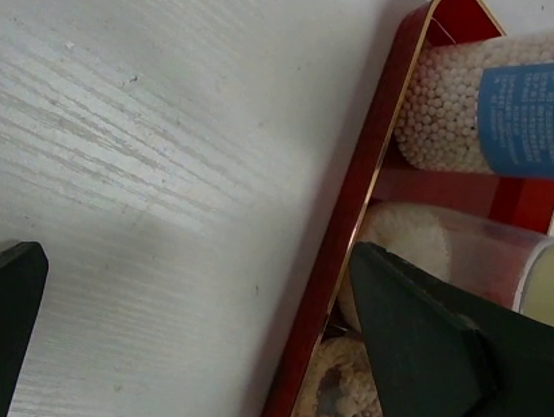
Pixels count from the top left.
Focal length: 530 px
Could you tell me how far apart the spot at (422,293) and the tray located at (356,216) really are? 4.4 inches
Where along the depth axis is the spot at (422,293), counting from the camera? 4.1 inches
How far does the camera sit from the tray located at (356,216)? 8.5 inches
What distance separates the spot at (266,165) from the camera? 8.0 inches
What is the Euclidean distance between the spot at (450,320) and the spot at (266,165)? 4.8 inches
What's the as-the-crow-flies distance from the spot at (214,360) to the spot at (194,33)? 4.7 inches
